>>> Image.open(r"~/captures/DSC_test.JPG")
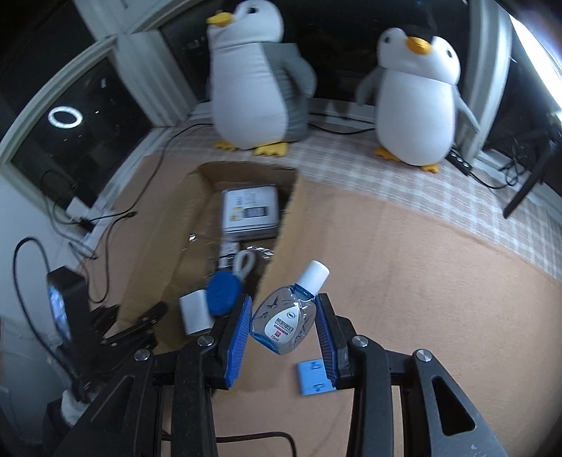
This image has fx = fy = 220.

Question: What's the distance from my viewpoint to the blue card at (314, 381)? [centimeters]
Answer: 18.5 cm

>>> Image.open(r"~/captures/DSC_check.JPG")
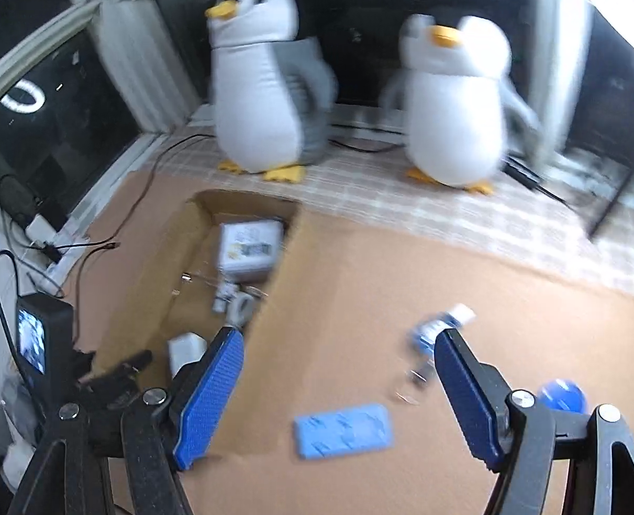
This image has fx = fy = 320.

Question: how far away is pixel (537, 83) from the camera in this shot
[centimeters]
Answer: 26.7 cm

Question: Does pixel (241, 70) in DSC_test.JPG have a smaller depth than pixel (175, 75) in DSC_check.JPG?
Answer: Yes

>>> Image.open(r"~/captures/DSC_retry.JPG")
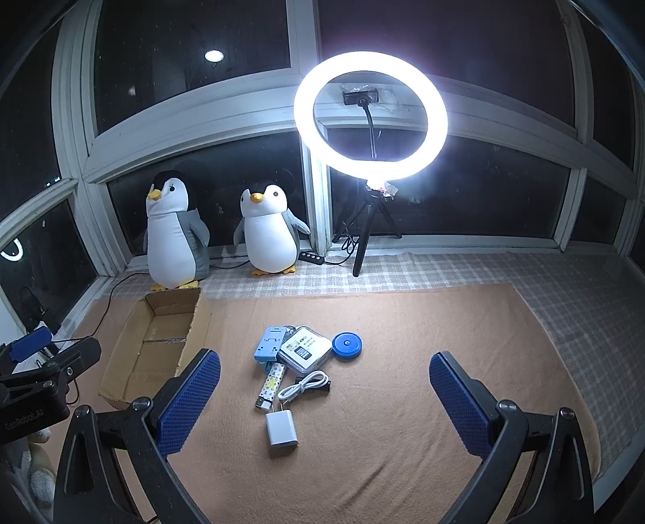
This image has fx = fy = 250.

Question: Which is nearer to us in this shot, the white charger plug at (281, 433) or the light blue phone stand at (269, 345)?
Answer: The white charger plug

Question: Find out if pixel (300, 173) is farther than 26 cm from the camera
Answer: Yes

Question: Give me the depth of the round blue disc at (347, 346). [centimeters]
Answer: 39.4 cm

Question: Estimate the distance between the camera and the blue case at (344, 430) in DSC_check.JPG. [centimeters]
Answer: 24.5 cm

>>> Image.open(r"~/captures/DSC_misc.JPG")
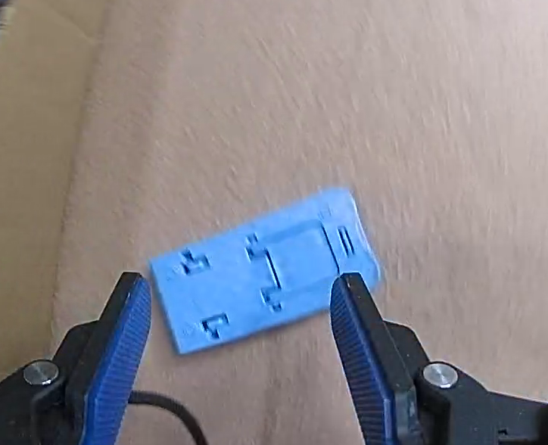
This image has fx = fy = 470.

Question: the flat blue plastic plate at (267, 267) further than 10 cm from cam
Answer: Yes

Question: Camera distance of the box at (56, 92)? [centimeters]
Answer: 16.4 cm

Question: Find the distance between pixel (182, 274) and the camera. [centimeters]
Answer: 16.6 cm

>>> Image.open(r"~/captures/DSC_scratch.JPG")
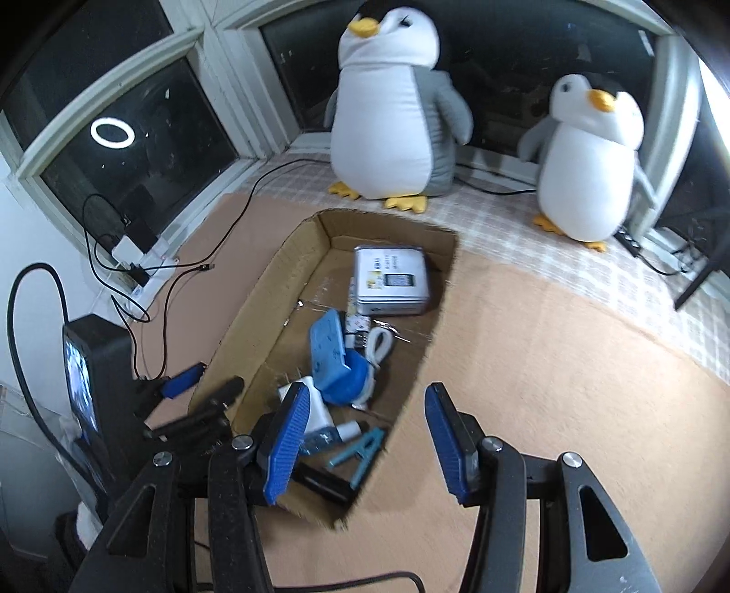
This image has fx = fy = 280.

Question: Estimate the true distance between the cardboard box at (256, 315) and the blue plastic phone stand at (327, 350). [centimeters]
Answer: 8.3 cm

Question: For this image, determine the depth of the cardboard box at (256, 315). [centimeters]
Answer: 26.4 cm

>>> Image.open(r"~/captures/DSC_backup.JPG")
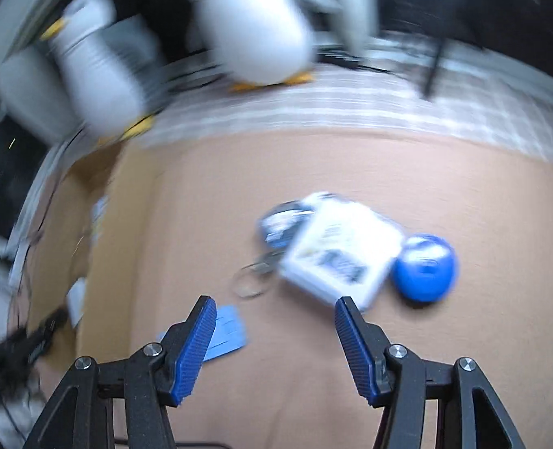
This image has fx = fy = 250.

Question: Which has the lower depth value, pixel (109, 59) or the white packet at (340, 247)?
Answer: The white packet at (340, 247)

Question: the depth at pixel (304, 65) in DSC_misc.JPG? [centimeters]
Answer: 16.9 cm

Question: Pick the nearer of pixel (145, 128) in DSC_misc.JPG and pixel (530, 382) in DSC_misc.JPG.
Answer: Pixel (530, 382) in DSC_misc.JPG

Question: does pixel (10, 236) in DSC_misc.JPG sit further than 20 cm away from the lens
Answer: No

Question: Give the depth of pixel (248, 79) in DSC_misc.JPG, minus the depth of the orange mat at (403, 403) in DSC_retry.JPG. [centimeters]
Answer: -14.0 cm

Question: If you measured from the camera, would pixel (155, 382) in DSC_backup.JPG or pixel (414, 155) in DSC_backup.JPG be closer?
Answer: Pixel (155, 382) in DSC_backup.JPG

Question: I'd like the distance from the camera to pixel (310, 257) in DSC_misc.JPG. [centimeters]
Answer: 15.8 cm

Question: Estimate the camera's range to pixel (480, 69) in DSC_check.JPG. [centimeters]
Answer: 23.8 cm

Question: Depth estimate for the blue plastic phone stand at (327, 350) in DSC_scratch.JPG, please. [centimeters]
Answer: 24.6 cm

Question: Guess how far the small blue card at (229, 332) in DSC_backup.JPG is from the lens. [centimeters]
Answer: 18.0 cm

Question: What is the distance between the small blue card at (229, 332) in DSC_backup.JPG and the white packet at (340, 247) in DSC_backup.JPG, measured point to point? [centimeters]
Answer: 10.7 cm

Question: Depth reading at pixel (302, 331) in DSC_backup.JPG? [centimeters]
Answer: 17.1 cm

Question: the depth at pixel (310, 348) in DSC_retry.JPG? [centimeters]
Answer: 38.1 cm

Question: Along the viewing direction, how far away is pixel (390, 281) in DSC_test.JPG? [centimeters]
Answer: 21.8 cm

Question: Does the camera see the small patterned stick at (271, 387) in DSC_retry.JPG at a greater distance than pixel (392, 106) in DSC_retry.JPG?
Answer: No

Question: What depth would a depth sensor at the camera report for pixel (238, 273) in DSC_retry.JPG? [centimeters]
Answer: 60.5 cm

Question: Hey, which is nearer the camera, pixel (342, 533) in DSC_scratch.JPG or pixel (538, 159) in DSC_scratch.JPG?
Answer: Pixel (342, 533) in DSC_scratch.JPG

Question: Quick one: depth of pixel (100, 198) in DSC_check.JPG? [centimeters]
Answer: 56.4 cm

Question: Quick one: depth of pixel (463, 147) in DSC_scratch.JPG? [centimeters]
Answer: 37.5 cm

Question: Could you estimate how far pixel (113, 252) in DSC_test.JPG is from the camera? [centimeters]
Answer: 35.0 cm

